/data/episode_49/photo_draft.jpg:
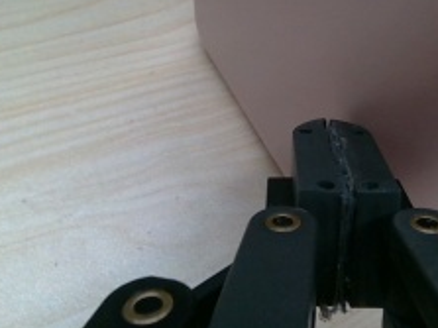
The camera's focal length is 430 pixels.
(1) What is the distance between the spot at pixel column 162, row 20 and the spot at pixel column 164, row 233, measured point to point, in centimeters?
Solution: 11.1
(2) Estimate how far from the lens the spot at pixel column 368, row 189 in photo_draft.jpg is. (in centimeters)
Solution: 7.8
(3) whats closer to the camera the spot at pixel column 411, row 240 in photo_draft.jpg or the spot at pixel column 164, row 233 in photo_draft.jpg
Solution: spot at pixel column 411, row 240 in photo_draft.jpg
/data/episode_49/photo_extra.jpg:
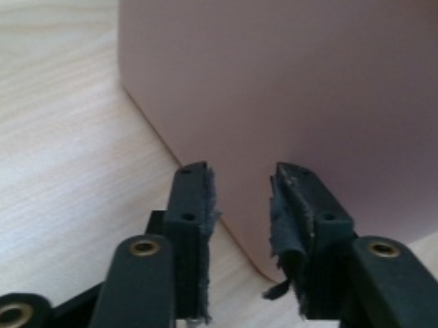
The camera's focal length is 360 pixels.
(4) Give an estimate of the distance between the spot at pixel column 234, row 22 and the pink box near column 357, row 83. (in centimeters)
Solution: 3.2
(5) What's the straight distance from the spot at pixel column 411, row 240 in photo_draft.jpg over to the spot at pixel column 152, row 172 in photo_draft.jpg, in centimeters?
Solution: 11.6
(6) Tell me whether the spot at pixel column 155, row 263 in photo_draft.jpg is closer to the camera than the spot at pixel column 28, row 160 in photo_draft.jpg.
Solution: yes
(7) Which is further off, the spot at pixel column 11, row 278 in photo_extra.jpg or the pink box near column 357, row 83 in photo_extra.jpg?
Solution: spot at pixel column 11, row 278 in photo_extra.jpg
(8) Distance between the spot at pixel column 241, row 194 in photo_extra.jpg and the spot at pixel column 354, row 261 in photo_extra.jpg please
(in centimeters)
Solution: 6.0
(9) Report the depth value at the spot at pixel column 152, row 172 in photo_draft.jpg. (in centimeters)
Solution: 16.7
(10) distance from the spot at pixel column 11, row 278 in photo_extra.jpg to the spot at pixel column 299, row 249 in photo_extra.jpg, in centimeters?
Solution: 10.9
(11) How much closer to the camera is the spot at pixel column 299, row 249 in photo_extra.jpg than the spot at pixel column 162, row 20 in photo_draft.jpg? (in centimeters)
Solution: 13.6
